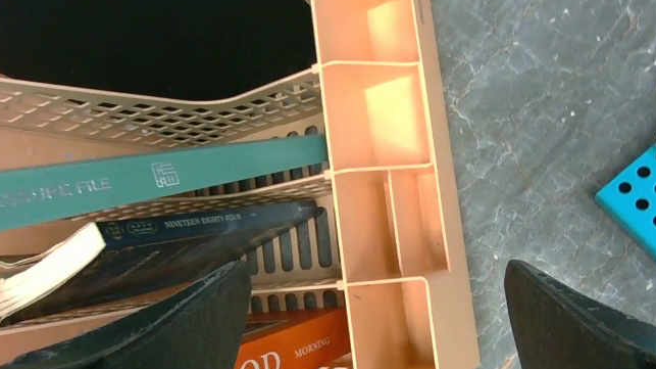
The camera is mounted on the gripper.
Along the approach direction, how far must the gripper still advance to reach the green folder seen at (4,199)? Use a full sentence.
The fingertips would draw even with the green folder seen at (4,199) after a forward move of 31 mm.
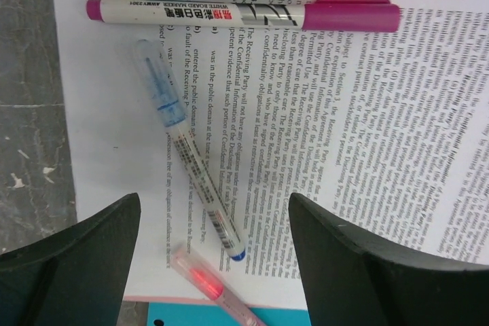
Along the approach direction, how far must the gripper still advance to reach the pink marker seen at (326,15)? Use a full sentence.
The fingertips would draw even with the pink marker seen at (326,15) after a forward move of 55 mm.
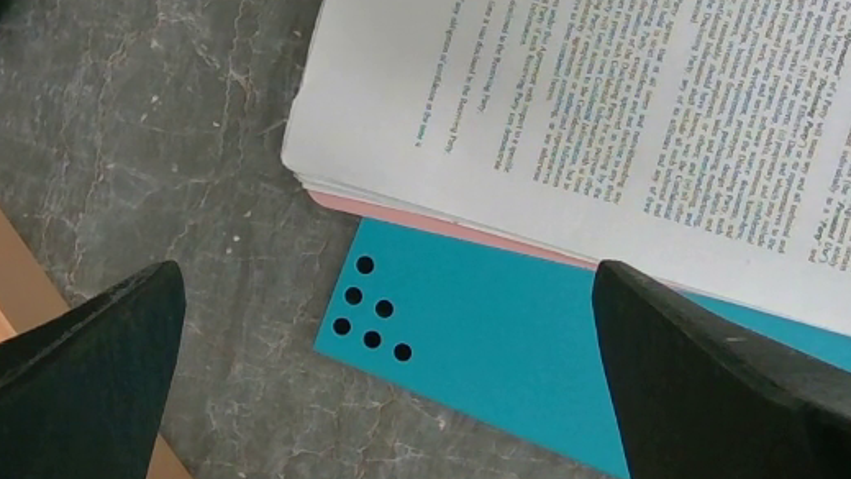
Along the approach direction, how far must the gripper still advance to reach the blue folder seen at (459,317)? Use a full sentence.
The fingertips would draw even with the blue folder seen at (459,317) after a forward move of 75 mm.
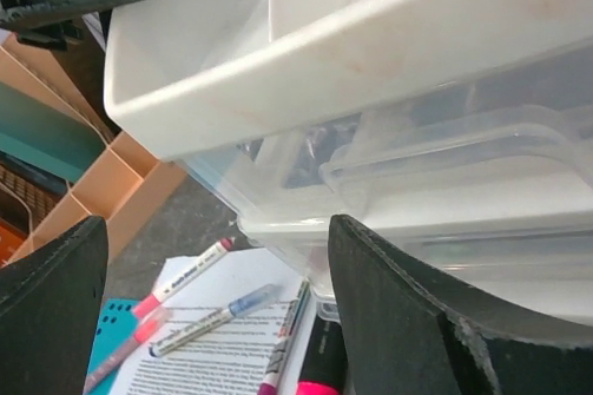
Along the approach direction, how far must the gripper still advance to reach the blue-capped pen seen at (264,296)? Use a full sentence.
The fingertips would draw even with the blue-capped pen seen at (264,296) after a forward move of 95 mm.
